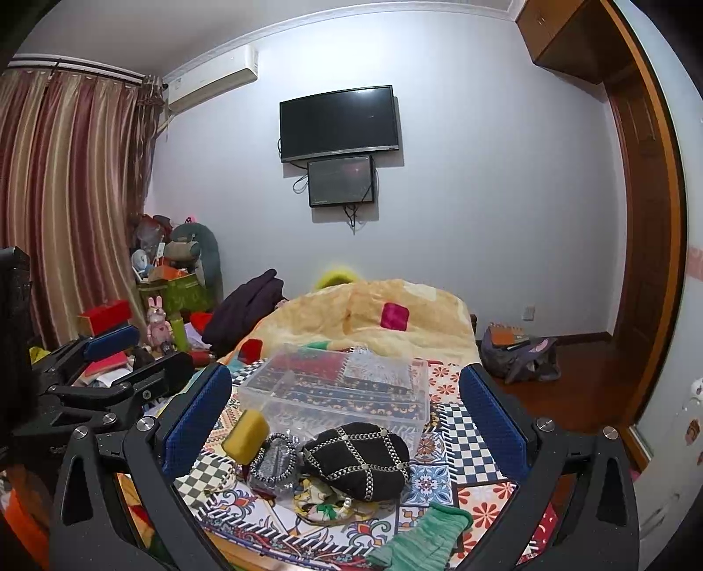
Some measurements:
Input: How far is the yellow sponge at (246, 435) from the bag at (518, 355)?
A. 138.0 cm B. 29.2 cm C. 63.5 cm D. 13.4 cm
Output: A
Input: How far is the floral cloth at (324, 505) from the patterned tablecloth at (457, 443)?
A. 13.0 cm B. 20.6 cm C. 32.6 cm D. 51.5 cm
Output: B
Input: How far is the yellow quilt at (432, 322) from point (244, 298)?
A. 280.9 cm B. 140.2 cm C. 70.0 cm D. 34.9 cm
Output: C
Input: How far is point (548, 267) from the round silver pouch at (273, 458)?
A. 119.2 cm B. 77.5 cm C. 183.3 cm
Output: C
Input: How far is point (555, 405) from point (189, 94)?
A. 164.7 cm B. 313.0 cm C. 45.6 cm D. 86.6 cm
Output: B
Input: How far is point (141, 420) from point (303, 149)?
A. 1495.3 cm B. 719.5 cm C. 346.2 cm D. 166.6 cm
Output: D
